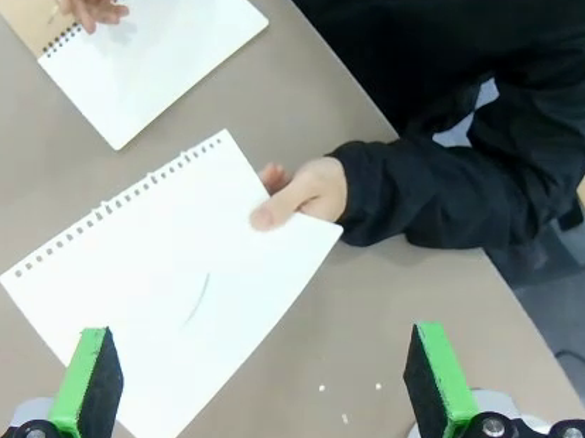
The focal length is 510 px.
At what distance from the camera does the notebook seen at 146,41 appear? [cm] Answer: It's roughly 49.9 cm from the lens.
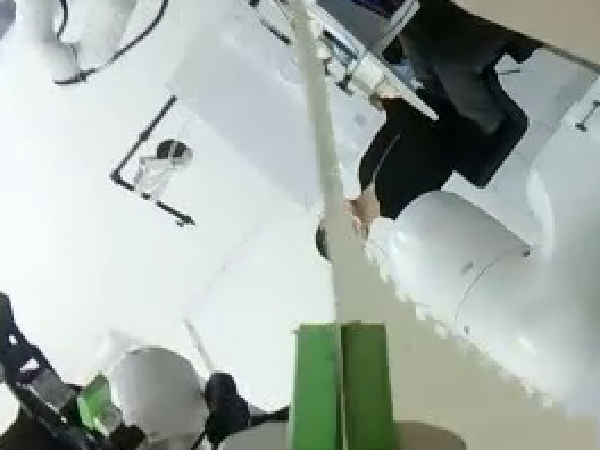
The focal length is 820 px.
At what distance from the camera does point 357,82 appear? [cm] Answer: It's roughly 234.2 cm from the lens.
